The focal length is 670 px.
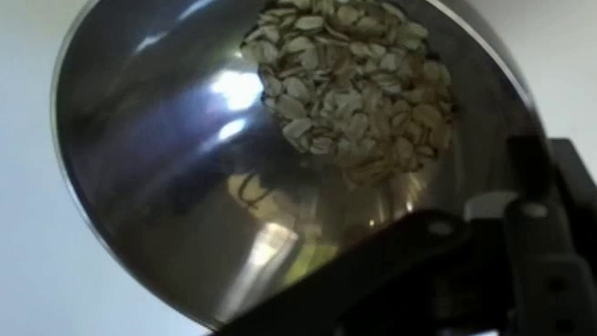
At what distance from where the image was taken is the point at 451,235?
4.58 inches

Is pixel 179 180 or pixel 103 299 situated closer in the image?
pixel 179 180

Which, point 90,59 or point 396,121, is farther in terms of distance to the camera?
point 396,121

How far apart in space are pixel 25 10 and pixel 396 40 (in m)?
0.14

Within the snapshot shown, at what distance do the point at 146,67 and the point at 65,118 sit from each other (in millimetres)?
23

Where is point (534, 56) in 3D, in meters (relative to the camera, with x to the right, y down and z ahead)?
(0.070, -0.033, 0.190)

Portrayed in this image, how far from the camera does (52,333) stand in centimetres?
39.3

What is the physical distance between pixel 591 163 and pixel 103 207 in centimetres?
14.6

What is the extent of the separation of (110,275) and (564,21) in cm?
24.4

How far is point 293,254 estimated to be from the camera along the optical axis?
204mm

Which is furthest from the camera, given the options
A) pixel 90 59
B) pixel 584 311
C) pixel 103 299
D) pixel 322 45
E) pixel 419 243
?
pixel 103 299

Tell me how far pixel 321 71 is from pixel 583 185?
3.51 inches

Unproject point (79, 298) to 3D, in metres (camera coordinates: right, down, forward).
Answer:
(-0.106, 0.063, 0.363)

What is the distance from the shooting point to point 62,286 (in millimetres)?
360

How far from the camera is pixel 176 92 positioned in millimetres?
192

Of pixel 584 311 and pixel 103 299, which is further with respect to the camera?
pixel 103 299

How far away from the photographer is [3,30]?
25.7 cm

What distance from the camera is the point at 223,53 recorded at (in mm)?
194

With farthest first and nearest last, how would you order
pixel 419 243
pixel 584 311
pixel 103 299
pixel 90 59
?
pixel 103 299
pixel 90 59
pixel 419 243
pixel 584 311

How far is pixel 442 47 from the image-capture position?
7.17 inches

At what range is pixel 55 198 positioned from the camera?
31.4 centimetres

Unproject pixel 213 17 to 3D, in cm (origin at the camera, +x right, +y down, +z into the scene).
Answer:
(-2.2, -4.0, 18.4)
